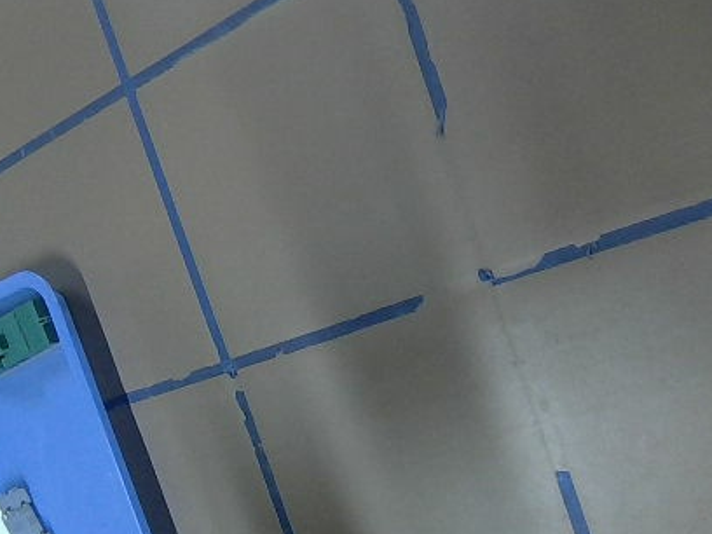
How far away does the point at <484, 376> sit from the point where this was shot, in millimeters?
Close to 554 mm.

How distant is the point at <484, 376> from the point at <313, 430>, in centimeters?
It comes to 15.1 cm.

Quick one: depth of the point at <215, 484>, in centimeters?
I'd estimate 68.2 cm.

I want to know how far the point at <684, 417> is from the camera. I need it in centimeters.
Around 49.7 cm.

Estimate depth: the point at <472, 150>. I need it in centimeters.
The depth is 53.6 cm.

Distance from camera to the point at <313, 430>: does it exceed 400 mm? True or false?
true

